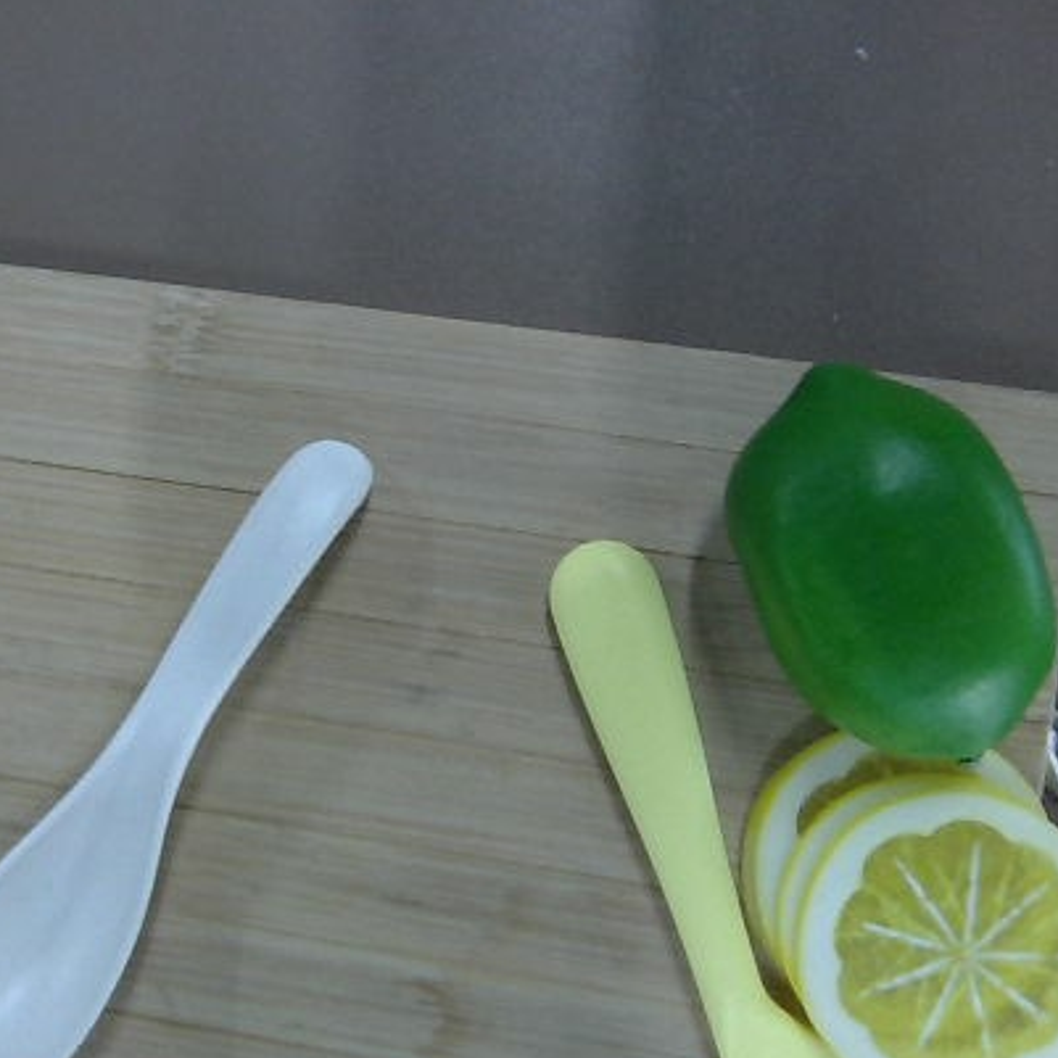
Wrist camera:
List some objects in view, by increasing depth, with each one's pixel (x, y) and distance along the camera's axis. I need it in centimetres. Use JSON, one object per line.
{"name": "yellow lemon slice", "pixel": [832, 821], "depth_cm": 23.1}
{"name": "yellow lemon slice", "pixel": [829, 766], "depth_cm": 23.6}

